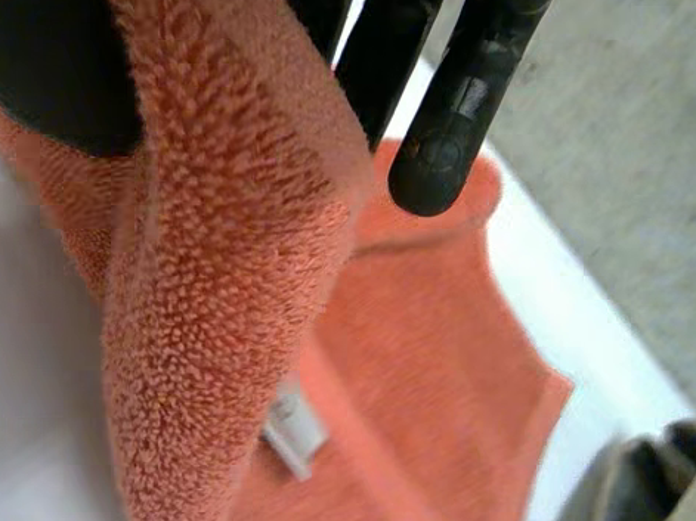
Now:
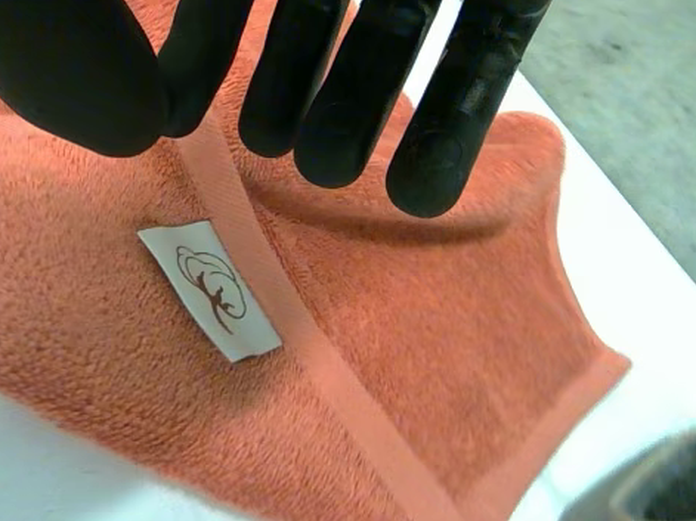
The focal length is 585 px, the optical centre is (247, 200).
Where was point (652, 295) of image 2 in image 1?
[571, 304]
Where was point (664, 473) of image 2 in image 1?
[620, 494]
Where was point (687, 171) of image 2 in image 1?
[592, 184]
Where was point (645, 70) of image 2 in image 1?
[557, 90]
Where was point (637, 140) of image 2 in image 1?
[549, 155]
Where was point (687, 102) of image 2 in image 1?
[593, 121]
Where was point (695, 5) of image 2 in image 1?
[600, 33]
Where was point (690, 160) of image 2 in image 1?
[594, 173]
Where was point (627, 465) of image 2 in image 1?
[581, 484]
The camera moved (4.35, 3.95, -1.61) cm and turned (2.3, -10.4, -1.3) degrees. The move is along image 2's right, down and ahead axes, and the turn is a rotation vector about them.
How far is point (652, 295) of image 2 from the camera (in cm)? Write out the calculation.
Same point in image 1: (571, 304)
Lens distortion: small
Corrected for the turn = (571, 304) rotated by (-2.3, 10.4, 1.3) degrees = (728, 354)
Disparity in x = 728 - 652 = 76 px
Pixels from centre = 728 - 247 = 481 px
Depth = (focal length × move right - pixels from centre × move ahead) / disparity = (585 × 4.35 - 481 × (-1.61)) / 76 = (2544.75 - (-774.41)) / 76 = 3319.16 / 76 = 43.7 cm
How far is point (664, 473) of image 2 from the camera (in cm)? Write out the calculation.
Same point in image 1: (620, 494)
Lens distortion: small
Corrected for the turn = (620, 494) rotated by (-2.3, 10.4, 1.3) degrees = (794, 583)
Disparity in x = 794 - 664 = 130 px
Pixels from centre = 794 - 247 = 547 px
Depth = (focal length × move right - pixels from centre × move ahead) / disparity = (585 × 4.35 - 547 × (-1.61)) / 130 = (2544.75 - (-880.67)) / 130 = 3425.42 / 130 = 26.3 cm
